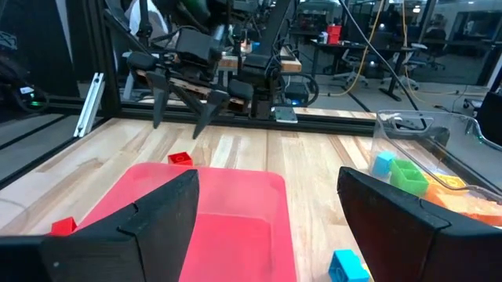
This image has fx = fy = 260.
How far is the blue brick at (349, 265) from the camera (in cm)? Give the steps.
Physical span ~ 3.0 cm
Opposite edges: (330, 265), (361, 265)
Span in pixels = 361 - 330 = 31 px
Distance = focal length * physical span / span in pixels = 260 * 3.0 / 31 = 25.2 cm
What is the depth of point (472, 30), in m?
4.014
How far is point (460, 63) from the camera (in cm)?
421.0
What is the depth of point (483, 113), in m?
2.718
